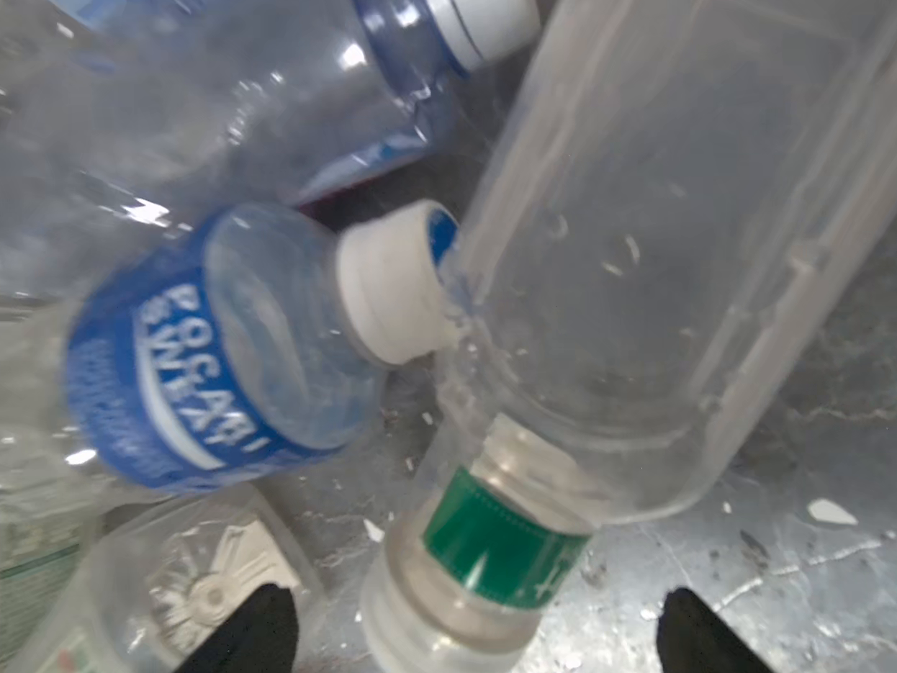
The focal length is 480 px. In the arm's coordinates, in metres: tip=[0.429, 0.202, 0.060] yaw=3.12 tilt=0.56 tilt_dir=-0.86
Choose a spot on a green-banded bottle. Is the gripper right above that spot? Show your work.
Green-banded bottle: pixel (504, 543)
Where the gripper would land: (472, 606)
Error right in the image: about 0.008 m
Error up in the image: about 0.014 m
Image right, in the arm's axes = (cos(yaw), sin(yaw)) = (cos(3.12), sin(3.12)) = (-1.000, 0.022)
Image up, in the arm's axes = (-sin(yaw), cos(yaw)) = (-0.022, -1.000)
Move = error right * image right + error up * image up = 0.008 * (-1.000, 0.022) + 0.014 * (-0.022, -1.000) = (-0.008, -0.014) m
Goal = tip + move = (0.429, 0.202) + (-0.008, -0.014) = (0.421, 0.188) m
Length of the move = sqrt((-0.008)^2 + (-0.014)^2) = 0.016 m
Lined up (within 0.02 m)? 0.016 < 0.02, so yes
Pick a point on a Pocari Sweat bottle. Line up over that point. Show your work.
Pocari Sweat bottle: pixel (204, 363)
Where the gripper would land: (472, 606)
Error right in the image: about -0.052 m
Error up in the image: about 0.044 m
Image right, in the arm's axes = (cos(yaw), sin(yaw)) = (cos(3.12), sin(3.12)) = (-1.000, 0.022)
Image up, in the arm's axes = (-sin(yaw), cos(yaw)) = (-0.022, -1.000)
Move = error right * image right + error up * image up = -0.052 * (-1.000, 0.022) + 0.044 * (-0.022, -1.000) = (0.051, -0.045) m
Goal = tip + move = (0.429, 0.202) + (0.051, -0.045) = (0.480, 0.157) m
Length of the move = sqrt(0.051^2 + (-0.045)^2) = 0.068 m
Lined up to begin with (within 0.02 m)? 0.068 >= 0.02, so no
